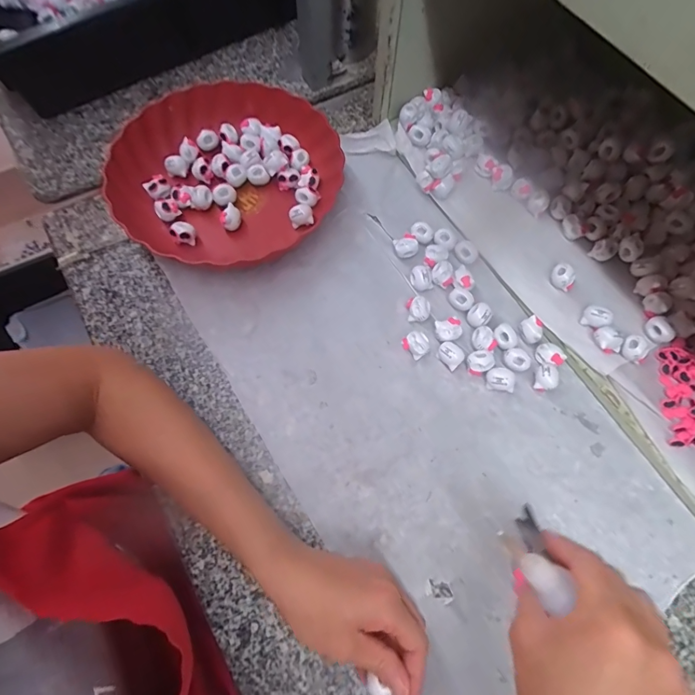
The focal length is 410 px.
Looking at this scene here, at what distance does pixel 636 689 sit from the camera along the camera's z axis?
0.597 feet

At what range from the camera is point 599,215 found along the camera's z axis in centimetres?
43.8

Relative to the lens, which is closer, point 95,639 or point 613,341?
point 95,639

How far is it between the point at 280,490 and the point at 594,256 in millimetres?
397

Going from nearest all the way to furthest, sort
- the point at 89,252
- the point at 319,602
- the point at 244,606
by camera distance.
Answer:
1. the point at 319,602
2. the point at 244,606
3. the point at 89,252

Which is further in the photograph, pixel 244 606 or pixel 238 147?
pixel 238 147

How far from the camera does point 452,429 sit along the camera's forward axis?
37.9 cm

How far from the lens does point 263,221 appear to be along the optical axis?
1.539ft

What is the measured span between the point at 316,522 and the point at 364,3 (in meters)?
0.602

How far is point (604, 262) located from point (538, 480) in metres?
0.241

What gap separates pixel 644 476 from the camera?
370 mm

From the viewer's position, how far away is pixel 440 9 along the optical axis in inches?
16.50

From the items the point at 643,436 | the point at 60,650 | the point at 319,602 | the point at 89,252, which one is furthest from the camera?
the point at 89,252

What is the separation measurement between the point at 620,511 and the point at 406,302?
0.270 metres

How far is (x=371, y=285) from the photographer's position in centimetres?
43.2

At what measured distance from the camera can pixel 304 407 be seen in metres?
0.382

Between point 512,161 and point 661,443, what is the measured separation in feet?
1.087

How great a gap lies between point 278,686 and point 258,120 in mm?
558

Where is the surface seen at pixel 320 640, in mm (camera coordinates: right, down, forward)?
(-18, 190, 264)

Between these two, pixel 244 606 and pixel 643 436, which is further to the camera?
pixel 643 436

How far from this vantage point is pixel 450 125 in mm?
464

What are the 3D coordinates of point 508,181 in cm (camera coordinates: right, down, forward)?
(18.0, -18.5, 45.5)

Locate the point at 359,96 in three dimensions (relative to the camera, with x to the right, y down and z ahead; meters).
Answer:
(0.016, -0.338, 0.548)
